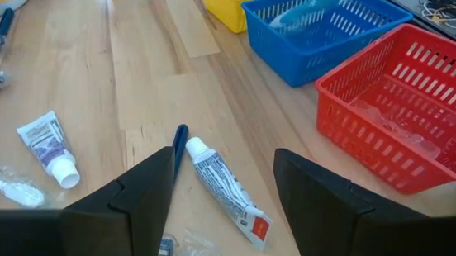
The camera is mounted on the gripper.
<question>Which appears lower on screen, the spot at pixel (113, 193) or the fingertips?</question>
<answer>the spot at pixel (113, 193)</answer>
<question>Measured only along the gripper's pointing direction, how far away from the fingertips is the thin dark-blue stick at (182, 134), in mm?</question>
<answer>about 130 mm</answer>
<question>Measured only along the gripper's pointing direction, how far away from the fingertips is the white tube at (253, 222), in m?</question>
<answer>about 0.046 m</answer>
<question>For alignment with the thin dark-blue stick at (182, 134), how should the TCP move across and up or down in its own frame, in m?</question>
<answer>left 0.032 m, down 0.051 m</answer>
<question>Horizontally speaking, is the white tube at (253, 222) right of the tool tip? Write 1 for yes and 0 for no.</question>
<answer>1</answer>
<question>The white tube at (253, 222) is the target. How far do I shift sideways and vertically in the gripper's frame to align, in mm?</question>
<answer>right 22 mm, down 76 mm</answer>
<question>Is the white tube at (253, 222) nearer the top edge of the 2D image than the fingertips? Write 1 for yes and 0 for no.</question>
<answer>0</answer>
